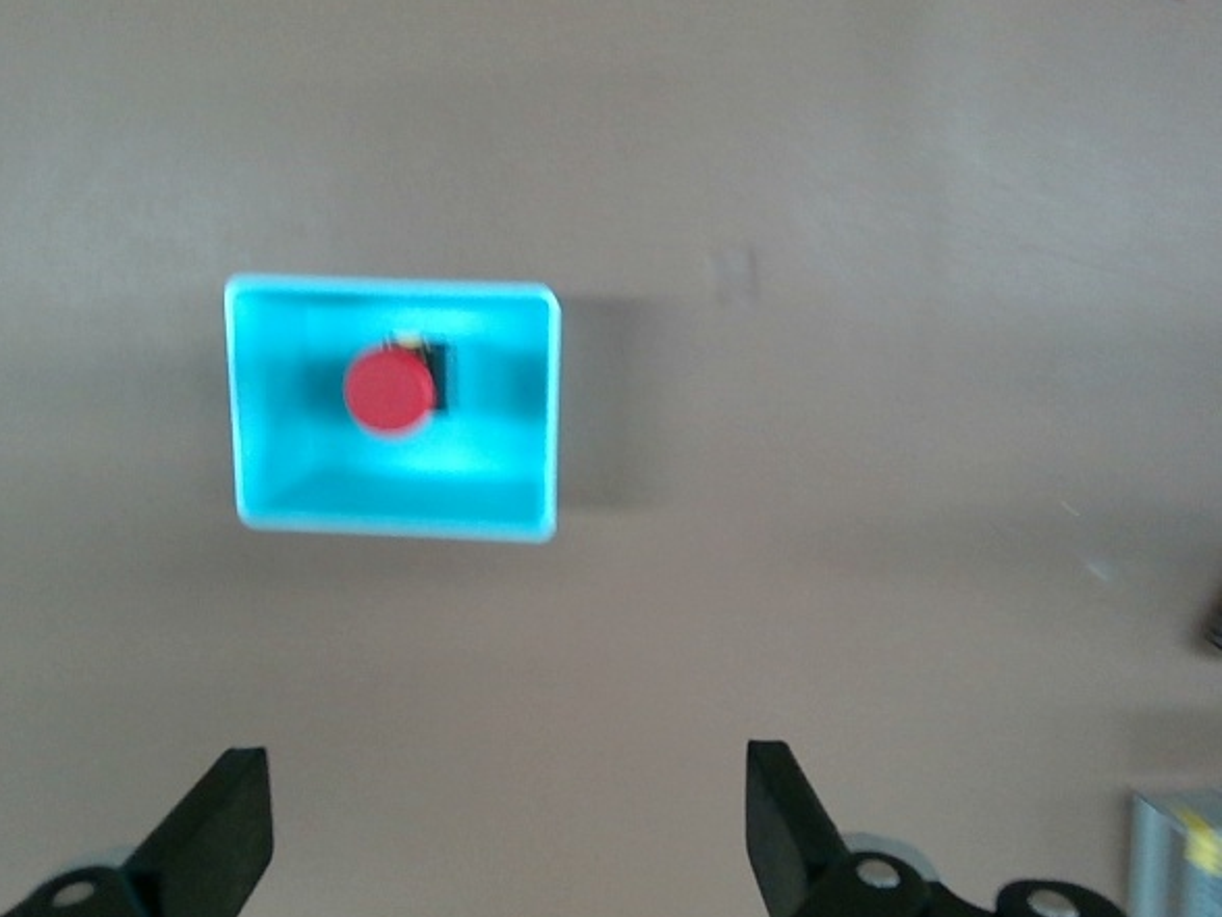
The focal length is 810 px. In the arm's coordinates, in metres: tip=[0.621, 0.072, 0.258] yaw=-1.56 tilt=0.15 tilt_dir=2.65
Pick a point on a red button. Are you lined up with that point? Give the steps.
Red button: pixel (391, 391)
Going straight down, the gripper lands at: (581, 465)
Error right in the picture ≈ -0.073 m
Error up in the picture ≈ 0.051 m
Picture right, in the arm's axes = (cos(yaw), sin(yaw)) = (cos(-1.56), sin(-1.56)) = (0.011, -1.000)
Picture up, in the arm's axes = (-sin(yaw), cos(yaw)) = (1.000, 0.011)
Move = error right × picture right + error up × picture up = -0.073 × (0.011, -1.000) + 0.051 × (1.000, 0.011) = (0.050, 0.074) m
Target = tip + move = (0.621, 0.072) + (0.050, 0.074) = (0.671, 0.146) m
Distance to move = √(0.050² + 0.074²) = 0.089 m
Lined up (within 0.02 m)? 0.089 ≥ 0.02, so no
